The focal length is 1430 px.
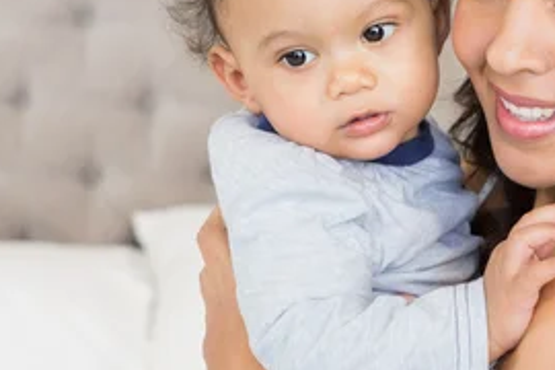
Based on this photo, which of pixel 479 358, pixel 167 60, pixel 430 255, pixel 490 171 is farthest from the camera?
pixel 167 60

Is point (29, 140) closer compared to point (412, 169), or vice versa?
point (412, 169)

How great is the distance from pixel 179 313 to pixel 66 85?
2.08 ft

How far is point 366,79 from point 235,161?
0.15 metres

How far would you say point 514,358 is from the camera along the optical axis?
46.6 inches

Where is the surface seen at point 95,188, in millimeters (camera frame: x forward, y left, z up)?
(3107, 392, -6)

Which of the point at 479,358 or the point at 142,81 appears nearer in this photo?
the point at 479,358

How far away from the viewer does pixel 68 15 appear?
10.0 ft

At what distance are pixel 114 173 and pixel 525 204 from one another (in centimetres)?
158

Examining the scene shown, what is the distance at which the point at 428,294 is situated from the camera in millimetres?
1259

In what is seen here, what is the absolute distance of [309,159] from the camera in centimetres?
135

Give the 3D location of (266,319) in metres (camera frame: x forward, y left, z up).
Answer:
(1.29, 0.01, -0.12)

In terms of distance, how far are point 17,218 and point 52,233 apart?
8 cm

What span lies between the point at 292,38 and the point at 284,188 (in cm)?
14

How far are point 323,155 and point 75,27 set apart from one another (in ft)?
5.85

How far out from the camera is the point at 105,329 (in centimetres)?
273

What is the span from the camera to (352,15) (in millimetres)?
1336

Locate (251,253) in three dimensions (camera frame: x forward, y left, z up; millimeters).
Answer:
(1324, 24, -63)

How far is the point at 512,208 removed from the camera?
1.63 metres

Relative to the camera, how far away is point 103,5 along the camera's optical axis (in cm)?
303

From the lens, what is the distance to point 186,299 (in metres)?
2.72

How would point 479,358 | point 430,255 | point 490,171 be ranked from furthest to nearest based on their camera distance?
point 490,171 → point 430,255 → point 479,358
